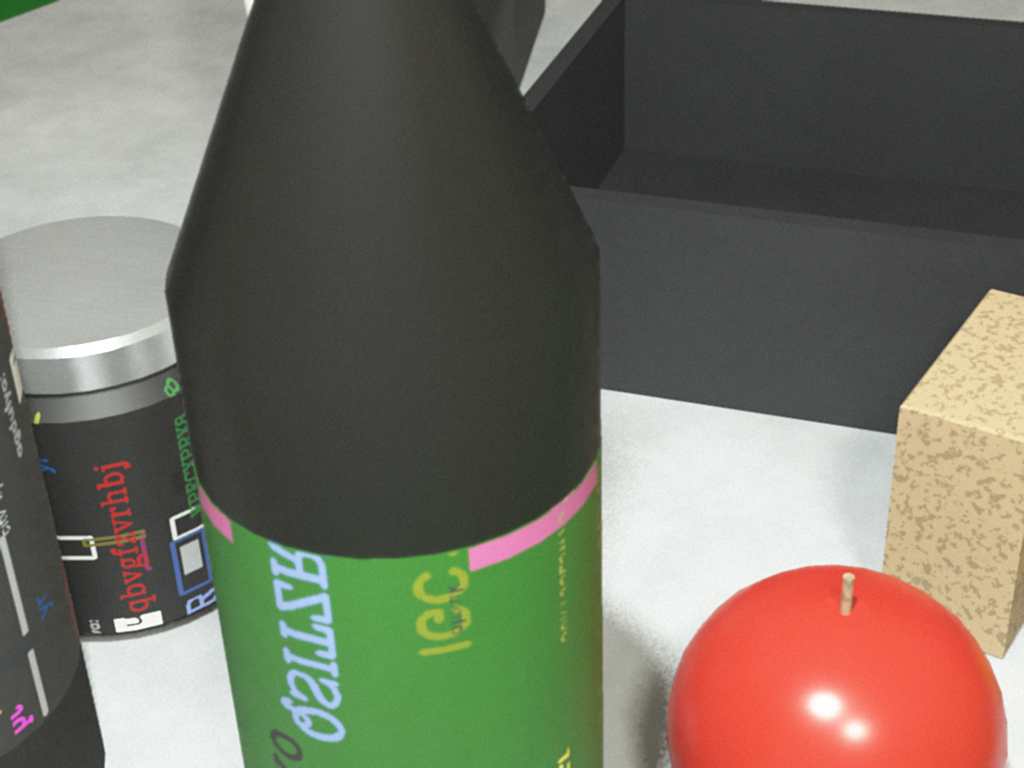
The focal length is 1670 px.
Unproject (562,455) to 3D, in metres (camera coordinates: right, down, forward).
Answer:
(0.009, 0.012, 0.287)

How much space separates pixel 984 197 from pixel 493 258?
0.491 metres

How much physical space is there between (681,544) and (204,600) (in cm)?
14.7

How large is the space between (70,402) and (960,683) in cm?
23.9

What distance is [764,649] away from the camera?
37.7cm

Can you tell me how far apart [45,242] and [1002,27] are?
0.397 m

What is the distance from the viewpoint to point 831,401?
1.865ft

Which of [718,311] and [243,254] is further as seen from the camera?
[718,311]

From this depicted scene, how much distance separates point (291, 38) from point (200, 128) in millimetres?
565

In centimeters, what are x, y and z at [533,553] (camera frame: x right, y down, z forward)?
(0.4, 3.0, 29.1)

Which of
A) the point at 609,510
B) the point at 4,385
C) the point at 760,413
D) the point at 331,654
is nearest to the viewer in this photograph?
the point at 331,654

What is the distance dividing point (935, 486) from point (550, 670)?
0.184 meters

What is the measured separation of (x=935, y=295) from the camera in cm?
53.5

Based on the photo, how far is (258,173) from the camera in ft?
0.855

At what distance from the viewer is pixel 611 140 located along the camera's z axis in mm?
737

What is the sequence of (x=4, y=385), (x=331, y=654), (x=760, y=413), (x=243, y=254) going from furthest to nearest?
(x=760, y=413)
(x=4, y=385)
(x=331, y=654)
(x=243, y=254)

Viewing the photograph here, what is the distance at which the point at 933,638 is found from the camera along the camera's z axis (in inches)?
14.86

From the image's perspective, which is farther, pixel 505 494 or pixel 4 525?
pixel 4 525

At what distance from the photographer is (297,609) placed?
0.291 m

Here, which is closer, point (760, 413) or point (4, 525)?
point (4, 525)

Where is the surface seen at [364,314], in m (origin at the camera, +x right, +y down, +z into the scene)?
(-0.023, -0.011, 0.259)

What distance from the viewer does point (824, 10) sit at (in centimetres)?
69.8

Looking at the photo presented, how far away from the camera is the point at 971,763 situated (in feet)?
1.209
